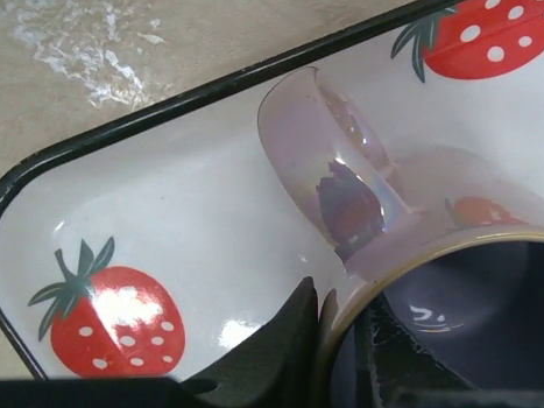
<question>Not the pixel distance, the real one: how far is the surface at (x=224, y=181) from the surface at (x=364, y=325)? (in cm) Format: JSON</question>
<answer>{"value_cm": 11.8}</answer>
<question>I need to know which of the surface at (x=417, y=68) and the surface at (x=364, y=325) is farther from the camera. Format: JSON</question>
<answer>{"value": "surface at (x=417, y=68)"}</answer>
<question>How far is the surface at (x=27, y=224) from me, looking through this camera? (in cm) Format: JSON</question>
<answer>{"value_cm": 20.4}</answer>
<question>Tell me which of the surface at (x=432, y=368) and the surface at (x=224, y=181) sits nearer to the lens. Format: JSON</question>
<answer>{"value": "surface at (x=432, y=368)"}</answer>
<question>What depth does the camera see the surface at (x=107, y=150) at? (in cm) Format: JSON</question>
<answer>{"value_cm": 19.3}</answer>
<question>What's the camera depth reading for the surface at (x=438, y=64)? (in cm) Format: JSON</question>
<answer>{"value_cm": 20.0}</answer>
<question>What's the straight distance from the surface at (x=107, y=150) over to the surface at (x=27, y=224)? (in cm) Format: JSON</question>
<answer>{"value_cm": 4.2}</answer>
